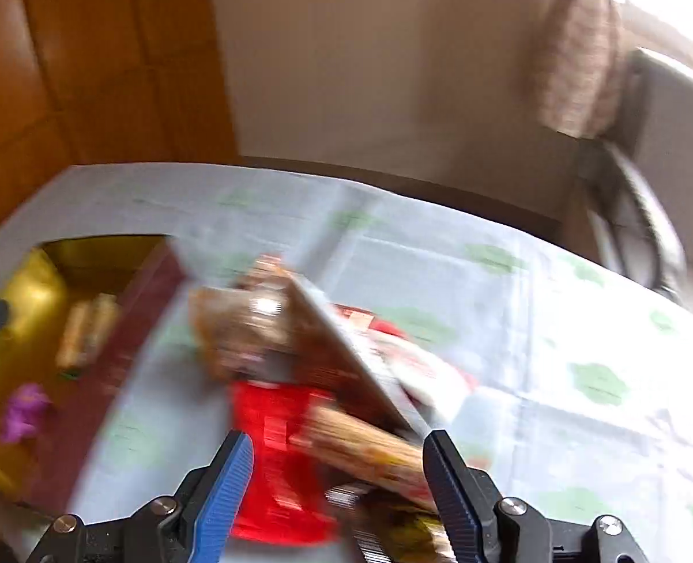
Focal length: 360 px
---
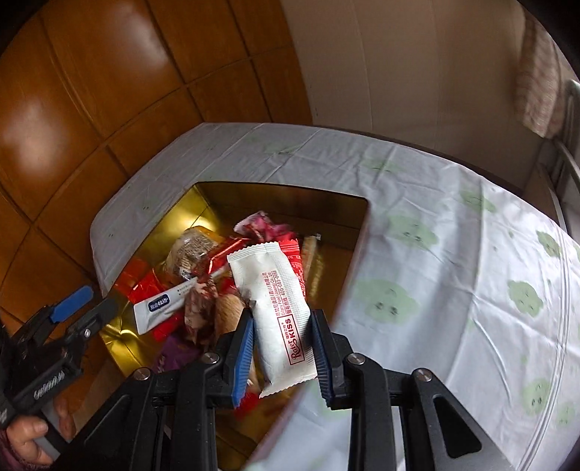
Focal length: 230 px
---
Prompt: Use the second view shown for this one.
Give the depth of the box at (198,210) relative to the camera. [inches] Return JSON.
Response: {"estimate_in": 14.1}

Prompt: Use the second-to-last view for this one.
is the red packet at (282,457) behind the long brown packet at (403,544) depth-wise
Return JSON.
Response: {"estimate": true}

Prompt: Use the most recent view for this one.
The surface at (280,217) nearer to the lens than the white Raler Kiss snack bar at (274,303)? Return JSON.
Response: {"estimate": false}

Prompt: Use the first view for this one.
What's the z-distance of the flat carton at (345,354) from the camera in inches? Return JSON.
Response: {"estimate_in": 9.0}

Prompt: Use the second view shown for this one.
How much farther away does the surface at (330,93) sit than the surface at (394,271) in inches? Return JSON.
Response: {"estimate_in": 39.1}

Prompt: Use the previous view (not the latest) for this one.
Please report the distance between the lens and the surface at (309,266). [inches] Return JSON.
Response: {"estimate_in": 13.2}

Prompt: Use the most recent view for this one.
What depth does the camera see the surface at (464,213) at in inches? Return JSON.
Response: {"estimate_in": 9.6}

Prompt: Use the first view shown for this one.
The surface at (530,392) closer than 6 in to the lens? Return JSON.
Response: {"estimate": false}

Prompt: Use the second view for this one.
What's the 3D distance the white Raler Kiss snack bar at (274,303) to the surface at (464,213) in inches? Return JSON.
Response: {"estimate_in": 11.2}

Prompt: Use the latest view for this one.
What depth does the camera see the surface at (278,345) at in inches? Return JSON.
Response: {"estimate_in": 4.2}

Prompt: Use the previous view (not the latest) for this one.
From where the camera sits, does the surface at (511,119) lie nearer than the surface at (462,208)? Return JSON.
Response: {"estimate": true}

